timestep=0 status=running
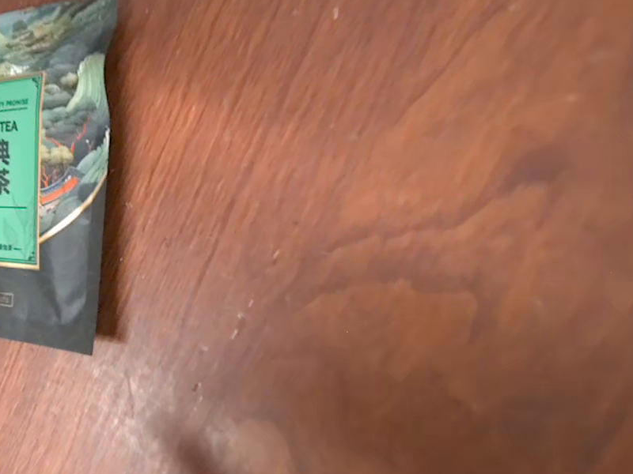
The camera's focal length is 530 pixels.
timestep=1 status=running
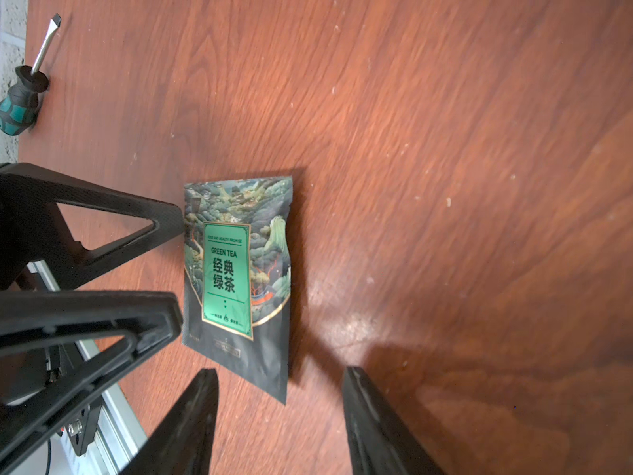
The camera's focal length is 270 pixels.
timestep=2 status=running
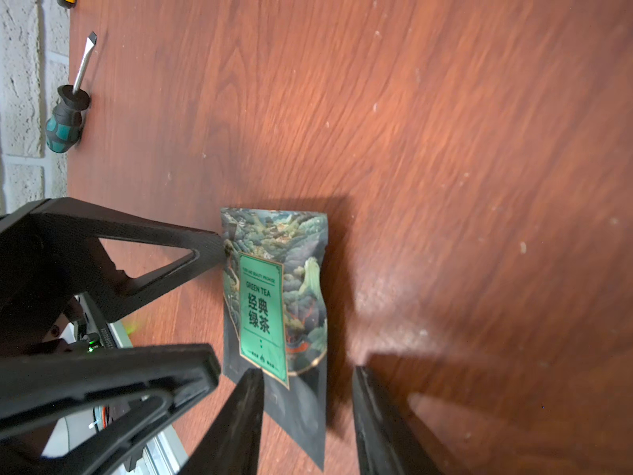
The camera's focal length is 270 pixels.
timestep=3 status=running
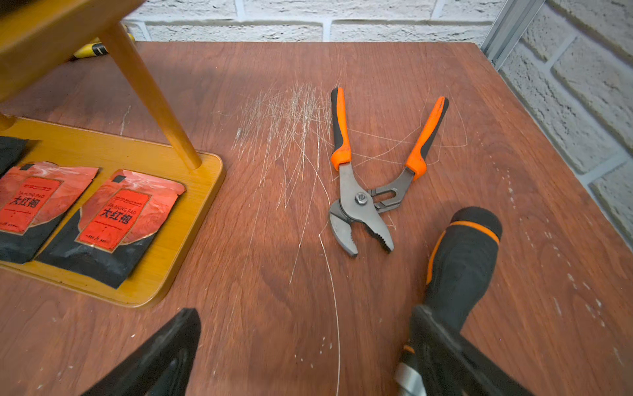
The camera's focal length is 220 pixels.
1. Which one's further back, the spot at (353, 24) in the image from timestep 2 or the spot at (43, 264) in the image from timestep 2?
the spot at (43, 264) in the image from timestep 2
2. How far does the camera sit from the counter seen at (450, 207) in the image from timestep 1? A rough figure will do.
about 88 mm
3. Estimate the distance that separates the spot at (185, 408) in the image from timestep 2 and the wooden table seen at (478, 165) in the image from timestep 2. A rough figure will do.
about 115 mm
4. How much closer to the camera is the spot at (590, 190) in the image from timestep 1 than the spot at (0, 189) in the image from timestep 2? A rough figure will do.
326 mm
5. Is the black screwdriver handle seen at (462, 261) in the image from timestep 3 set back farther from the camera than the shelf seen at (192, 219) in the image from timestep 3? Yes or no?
no
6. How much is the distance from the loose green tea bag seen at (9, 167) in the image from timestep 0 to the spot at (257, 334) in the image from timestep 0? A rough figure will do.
about 81 mm
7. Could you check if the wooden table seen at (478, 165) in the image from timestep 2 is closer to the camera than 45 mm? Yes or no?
no
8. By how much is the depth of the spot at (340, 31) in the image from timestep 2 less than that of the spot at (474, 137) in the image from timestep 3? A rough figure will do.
158 mm
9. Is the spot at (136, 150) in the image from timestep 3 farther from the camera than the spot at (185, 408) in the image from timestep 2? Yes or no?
yes
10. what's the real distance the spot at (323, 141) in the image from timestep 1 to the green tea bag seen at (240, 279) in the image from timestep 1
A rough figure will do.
about 68 mm
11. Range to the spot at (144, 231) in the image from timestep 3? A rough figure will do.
about 176 mm
